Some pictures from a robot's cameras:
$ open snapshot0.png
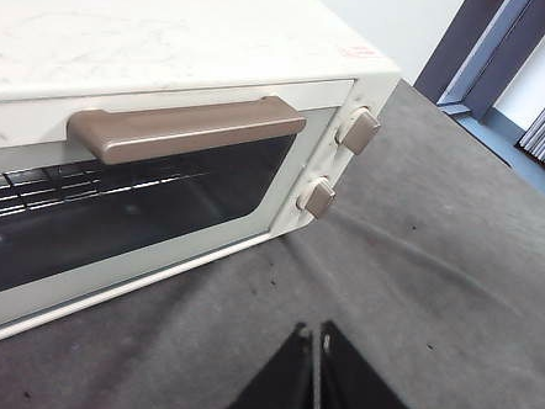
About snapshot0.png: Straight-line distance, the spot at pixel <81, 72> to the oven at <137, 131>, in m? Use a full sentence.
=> The distance from the spot at pixel <81, 72> to the oven at <137, 131> is 0.034 m.
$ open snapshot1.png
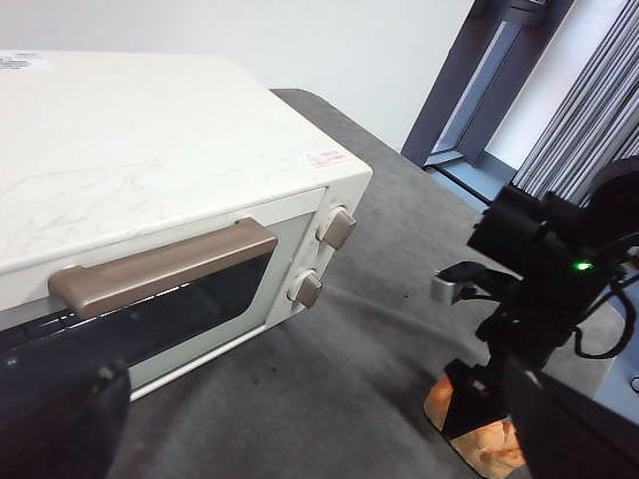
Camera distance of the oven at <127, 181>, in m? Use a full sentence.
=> Measured from the camera, the oven at <127, 181> is 0.305 m away.
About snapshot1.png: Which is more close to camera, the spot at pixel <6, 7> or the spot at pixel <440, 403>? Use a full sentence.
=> Measured from the camera, the closer of the spot at pixel <6, 7> and the spot at pixel <440, 403> is the spot at pixel <440, 403>.
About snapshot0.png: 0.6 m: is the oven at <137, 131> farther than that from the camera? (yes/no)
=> no
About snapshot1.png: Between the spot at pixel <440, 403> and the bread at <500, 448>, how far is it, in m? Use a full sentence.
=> The spot at pixel <440, 403> lies at a distance from the bread at <500, 448> of about 0.065 m.
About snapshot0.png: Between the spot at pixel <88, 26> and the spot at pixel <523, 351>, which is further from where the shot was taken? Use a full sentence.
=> Measured from the camera, the farther of the spot at pixel <523, 351> and the spot at pixel <88, 26> is the spot at pixel <523, 351>.
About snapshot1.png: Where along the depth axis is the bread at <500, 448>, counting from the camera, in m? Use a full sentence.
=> The bread at <500, 448> lies at roughly 0.480 m from the camera.
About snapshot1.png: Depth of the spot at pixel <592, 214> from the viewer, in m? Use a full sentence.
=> Looking through the camera, the spot at pixel <592, 214> is about 0.379 m away.
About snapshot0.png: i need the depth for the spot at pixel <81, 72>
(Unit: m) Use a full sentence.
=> The estimated depth of the spot at pixel <81, 72> from the camera is 0.253 m.
